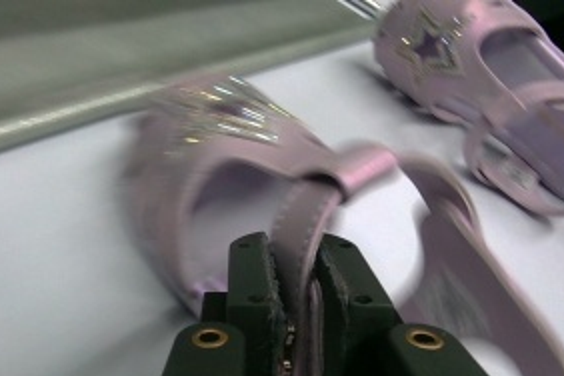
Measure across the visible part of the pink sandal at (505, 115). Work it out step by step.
True span ≈ 7.9 cm
Edge pixels: (468, 162), (558, 50)
Span in the image = sqrt((558 - 468)^2 + (162 - 50)^2) = 144 px
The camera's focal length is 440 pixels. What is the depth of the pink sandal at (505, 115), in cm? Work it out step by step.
Distance from the camera = focal length * true span / span in the image = 440 * 7.9 / 144 = 24.1 cm
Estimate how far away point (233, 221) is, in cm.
16.0
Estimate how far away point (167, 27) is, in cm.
26.2
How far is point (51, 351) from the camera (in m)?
0.129
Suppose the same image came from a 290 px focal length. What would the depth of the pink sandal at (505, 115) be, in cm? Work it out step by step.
Distance from the camera = focal length * true span / span in the image = 290 * 7.9 / 144 = 15.9 cm
